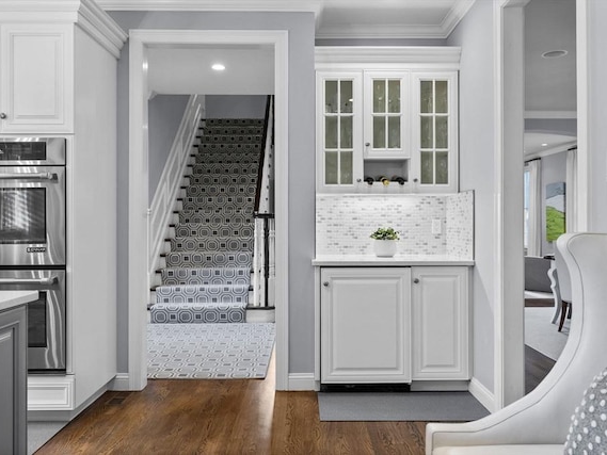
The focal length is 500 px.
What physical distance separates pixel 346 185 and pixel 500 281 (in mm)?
1355

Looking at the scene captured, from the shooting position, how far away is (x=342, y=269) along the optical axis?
337cm

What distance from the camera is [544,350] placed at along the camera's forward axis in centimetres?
470

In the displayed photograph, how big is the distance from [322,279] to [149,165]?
14.7 ft

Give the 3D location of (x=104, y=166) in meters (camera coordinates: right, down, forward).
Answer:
(-1.31, -0.40, 3.29)

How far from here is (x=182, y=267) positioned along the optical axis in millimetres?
6401

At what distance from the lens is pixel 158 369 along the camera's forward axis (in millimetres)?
3923

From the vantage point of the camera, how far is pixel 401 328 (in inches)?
132

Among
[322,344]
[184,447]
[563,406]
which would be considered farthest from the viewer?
[322,344]

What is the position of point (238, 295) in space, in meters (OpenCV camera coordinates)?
(-0.75, 0.79, 5.78)

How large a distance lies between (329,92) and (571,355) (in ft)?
9.03

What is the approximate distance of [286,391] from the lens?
11.3 ft

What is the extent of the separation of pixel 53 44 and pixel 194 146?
5.59 m

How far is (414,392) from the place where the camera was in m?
3.41

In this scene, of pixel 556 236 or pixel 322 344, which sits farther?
pixel 556 236

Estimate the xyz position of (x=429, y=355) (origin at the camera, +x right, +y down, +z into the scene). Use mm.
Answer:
(860, 875, 3393)

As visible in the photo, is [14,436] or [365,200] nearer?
[14,436]

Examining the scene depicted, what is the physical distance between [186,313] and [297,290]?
8.27 ft

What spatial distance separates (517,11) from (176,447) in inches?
121

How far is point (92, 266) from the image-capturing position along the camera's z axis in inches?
123

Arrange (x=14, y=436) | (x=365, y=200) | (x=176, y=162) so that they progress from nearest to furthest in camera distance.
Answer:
(x=14, y=436), (x=365, y=200), (x=176, y=162)

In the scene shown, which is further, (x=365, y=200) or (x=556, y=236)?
(x=556, y=236)

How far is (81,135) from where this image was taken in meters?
2.99
